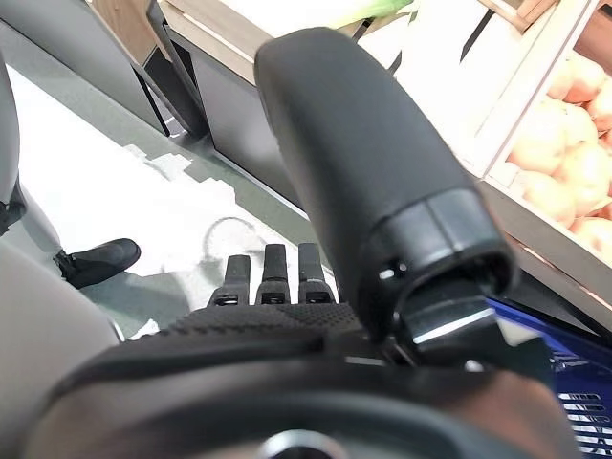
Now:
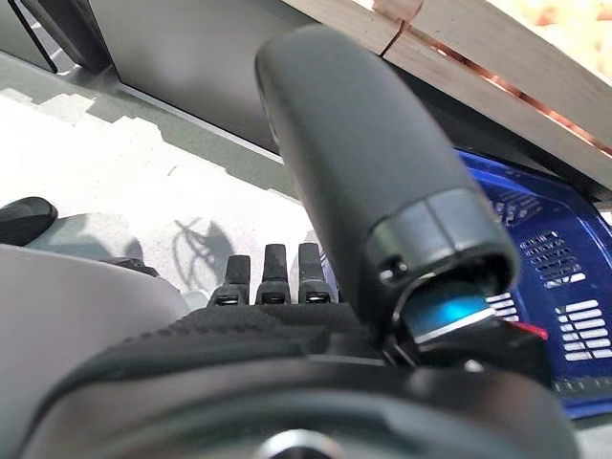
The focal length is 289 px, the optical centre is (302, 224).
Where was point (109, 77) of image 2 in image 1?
[206, 143]
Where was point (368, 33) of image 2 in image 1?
hidden
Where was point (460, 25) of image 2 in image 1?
[499, 207]
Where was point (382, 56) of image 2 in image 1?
hidden
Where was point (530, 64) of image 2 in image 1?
[570, 253]
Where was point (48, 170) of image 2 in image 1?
[144, 218]
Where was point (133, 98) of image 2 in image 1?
[221, 162]
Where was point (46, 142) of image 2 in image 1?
[148, 193]
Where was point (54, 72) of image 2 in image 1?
[167, 134]
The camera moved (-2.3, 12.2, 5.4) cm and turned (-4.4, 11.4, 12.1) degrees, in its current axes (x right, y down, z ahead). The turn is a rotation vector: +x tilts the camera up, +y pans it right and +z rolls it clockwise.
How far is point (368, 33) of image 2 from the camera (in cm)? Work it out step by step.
In image 1: hidden, so can't triangulate
Depth ≈ 34.2 cm
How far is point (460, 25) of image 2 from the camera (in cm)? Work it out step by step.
In image 1: (499, 207)
Lens distortion: small
With the camera's turn undone = (499, 207) rotated by (4.4, -11.4, -12.1) degrees = (417, 156)
Parallax in y = 156 - 25 = 131 px
Pixels from centre = 156 - 224 = -68 px
Depth = (focal length · move down - pixels from centre · move ahead) / parallax = (289 · 12.2 - (-68) · 5.4) / 131 = (3525.8 - (-367.2)) / 131 = 3893 / 131 = 29.7 cm
